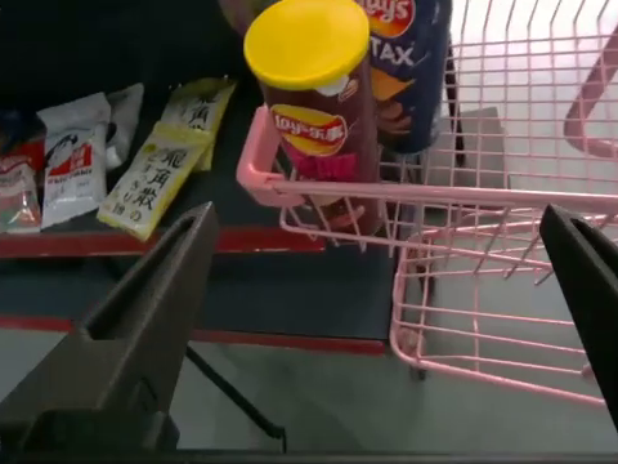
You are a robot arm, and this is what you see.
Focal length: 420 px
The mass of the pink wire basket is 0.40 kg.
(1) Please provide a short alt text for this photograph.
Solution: A gripper faces a pink wire basket holding snack canisters, beside a dark shelf with small packets.
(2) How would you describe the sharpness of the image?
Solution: Somewhat soft and slightly blurry.
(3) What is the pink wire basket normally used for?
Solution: It is normally used for holding and organising items.
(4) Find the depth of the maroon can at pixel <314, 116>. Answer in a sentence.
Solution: It's about 9.6 inches away.
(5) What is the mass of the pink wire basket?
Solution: 0.40 kg
